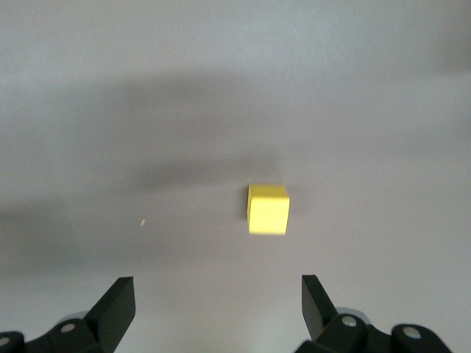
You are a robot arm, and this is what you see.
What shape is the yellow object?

Roughly a cube

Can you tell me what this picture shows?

A small yellow block sits on a plain grey surface, with two black gripper fingers reaching in from the bottom corners.

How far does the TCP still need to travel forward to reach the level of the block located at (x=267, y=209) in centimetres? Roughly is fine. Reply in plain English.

The remaining forward travel before the fingers are even with the block located at (x=267, y=209) is 20cm.

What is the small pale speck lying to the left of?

The yellow block

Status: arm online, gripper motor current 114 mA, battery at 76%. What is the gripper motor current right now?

The gripper motor current is 114 mA.

